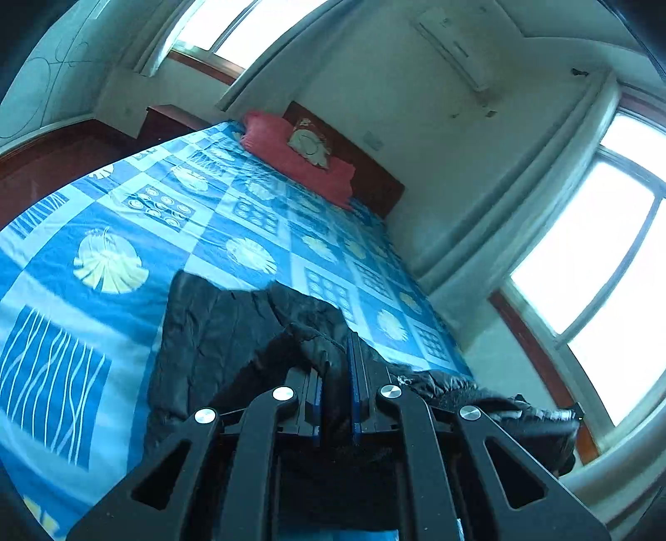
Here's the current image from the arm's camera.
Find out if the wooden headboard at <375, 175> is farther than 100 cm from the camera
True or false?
True.
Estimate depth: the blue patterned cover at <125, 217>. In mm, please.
I'd estimate 358 mm.
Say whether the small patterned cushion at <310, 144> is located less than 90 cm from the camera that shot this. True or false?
False.
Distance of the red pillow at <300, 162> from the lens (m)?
It's 1.384 m away.
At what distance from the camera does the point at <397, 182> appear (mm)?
1974 mm from the camera.
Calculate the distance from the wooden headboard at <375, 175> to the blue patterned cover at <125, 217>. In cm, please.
Roughly 182.8 cm in a straight line.
